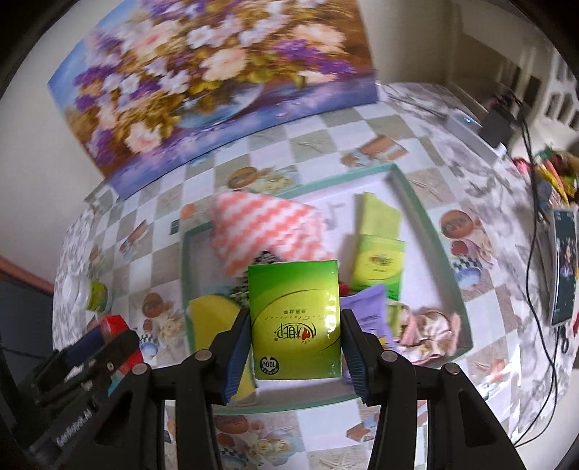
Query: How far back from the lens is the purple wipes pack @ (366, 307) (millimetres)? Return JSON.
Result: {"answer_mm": 169}
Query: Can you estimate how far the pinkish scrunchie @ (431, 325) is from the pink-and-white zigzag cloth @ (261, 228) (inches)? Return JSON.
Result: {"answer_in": 7.7}
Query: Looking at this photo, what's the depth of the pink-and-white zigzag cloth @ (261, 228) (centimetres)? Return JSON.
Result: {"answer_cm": 22.6}
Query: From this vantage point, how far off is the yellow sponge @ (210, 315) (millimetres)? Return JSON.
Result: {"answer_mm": 182}
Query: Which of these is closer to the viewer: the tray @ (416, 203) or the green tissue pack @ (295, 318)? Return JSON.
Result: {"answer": "green tissue pack"}
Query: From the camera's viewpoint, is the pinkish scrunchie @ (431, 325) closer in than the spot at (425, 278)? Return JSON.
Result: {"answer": true}
